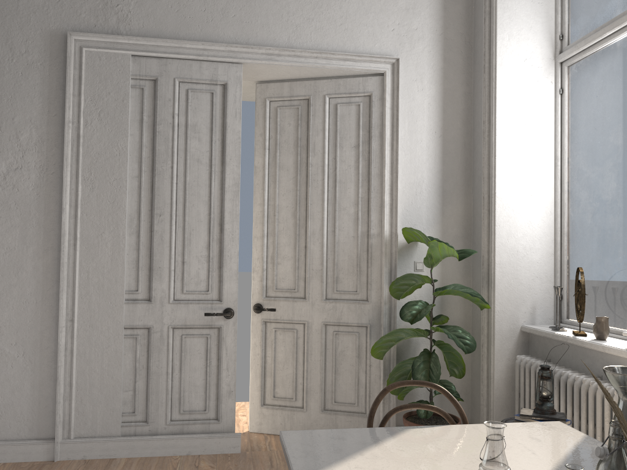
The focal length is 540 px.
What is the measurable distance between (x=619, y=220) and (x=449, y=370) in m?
1.53

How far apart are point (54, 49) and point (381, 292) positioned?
114 inches

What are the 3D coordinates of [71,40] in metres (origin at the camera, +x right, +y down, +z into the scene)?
(-1.67, -1.38, 3.76)

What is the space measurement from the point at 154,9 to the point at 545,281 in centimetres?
341

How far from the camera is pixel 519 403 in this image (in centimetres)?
385

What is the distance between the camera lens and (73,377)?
371 centimetres

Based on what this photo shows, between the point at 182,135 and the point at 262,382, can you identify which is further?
the point at 262,382

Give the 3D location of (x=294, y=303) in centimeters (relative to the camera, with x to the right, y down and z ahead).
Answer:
(-15, 50, 426)

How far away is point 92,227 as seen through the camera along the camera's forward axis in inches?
148

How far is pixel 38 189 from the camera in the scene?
372 cm

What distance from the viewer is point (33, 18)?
375 cm

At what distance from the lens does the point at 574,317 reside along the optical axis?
3.76m

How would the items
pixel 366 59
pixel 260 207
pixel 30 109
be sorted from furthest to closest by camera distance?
pixel 260 207 → pixel 366 59 → pixel 30 109

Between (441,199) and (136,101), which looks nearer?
(136,101)

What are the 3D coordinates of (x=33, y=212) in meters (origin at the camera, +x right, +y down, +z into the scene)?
(-1.91, -0.19, 3.71)

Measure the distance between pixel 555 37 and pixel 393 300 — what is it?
227 centimetres

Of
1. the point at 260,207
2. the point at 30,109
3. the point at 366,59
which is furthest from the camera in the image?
the point at 260,207

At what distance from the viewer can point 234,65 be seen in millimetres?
3983

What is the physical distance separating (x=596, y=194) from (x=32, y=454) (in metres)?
4.13

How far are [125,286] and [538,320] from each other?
295 cm

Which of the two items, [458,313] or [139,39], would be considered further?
[458,313]

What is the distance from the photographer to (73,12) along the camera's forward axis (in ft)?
12.4

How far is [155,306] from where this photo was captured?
12.6 ft
